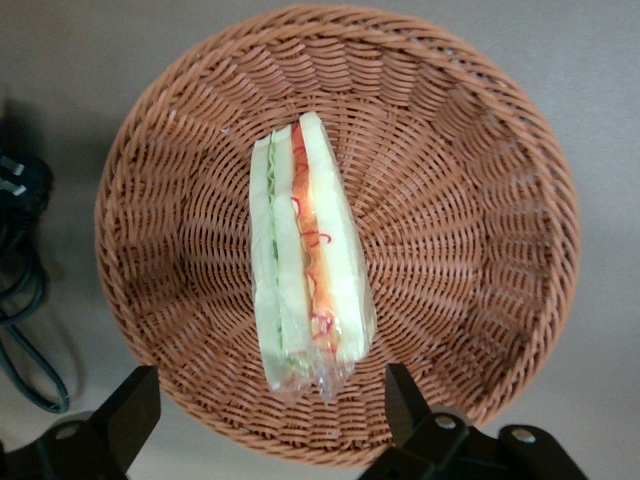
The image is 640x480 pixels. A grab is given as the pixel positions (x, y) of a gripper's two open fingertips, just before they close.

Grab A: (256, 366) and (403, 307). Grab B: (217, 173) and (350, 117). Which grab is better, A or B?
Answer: A

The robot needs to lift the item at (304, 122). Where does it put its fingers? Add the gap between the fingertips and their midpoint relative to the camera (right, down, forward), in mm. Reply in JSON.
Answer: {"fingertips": [[235, 326], [397, 284]], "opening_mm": 86, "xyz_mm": [-5, 30, 194]}

